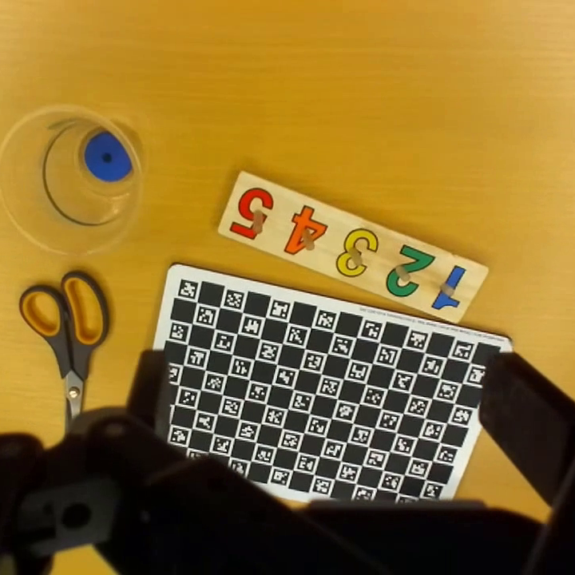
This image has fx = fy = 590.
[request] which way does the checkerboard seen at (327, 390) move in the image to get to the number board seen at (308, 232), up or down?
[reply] Up
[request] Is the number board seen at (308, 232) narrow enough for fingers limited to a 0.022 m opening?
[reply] No
